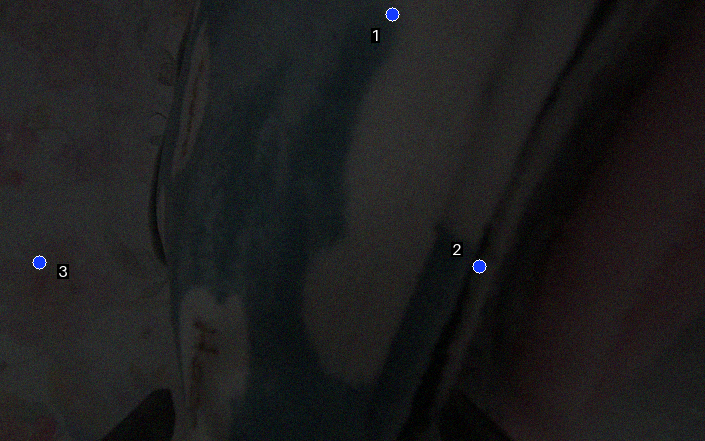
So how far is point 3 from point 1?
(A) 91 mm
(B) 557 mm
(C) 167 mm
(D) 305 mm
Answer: B
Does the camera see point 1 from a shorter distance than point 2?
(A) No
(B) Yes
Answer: B
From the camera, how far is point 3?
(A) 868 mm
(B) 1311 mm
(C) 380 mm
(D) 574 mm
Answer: C
